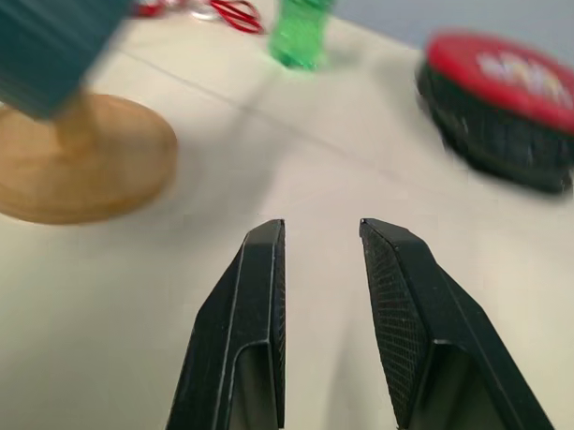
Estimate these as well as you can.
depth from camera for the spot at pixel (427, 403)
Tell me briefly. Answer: 6.2 cm or so.
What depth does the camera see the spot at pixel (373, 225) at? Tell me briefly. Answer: Roughly 9.0 cm from the viewpoint.
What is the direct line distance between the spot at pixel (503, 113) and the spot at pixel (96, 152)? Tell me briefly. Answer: Around 32.8 cm.
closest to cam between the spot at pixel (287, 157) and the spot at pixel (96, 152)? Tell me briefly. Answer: The spot at pixel (96, 152) is in front.
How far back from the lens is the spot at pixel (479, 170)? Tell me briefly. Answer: 36.7 cm.
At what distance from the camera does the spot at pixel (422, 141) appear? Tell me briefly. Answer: It's 39.8 cm away.
